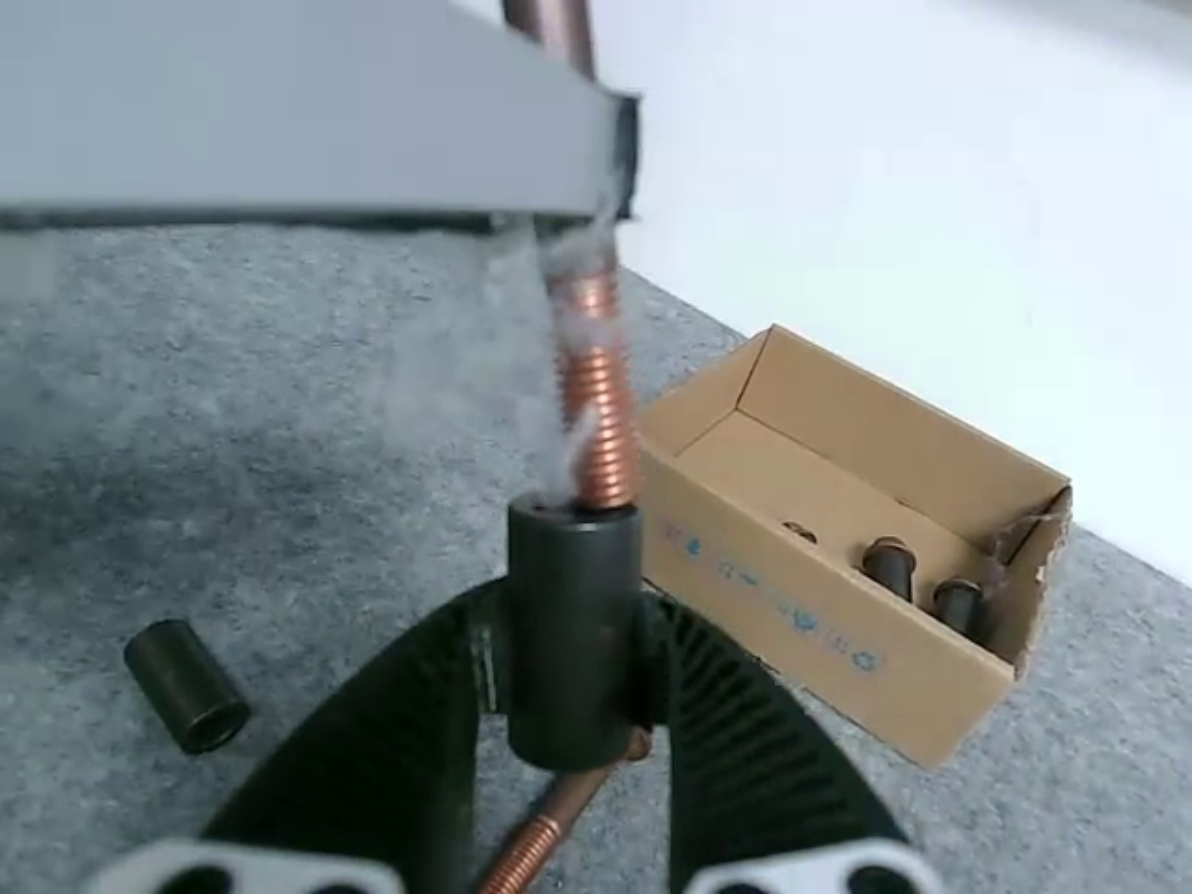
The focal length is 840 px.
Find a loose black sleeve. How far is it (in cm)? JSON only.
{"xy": [189, 688], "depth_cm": 21.3}
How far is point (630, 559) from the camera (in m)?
0.114
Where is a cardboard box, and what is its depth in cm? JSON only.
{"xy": [783, 596], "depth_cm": 27.8}
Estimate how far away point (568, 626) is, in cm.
11.0
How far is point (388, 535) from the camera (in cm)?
29.4
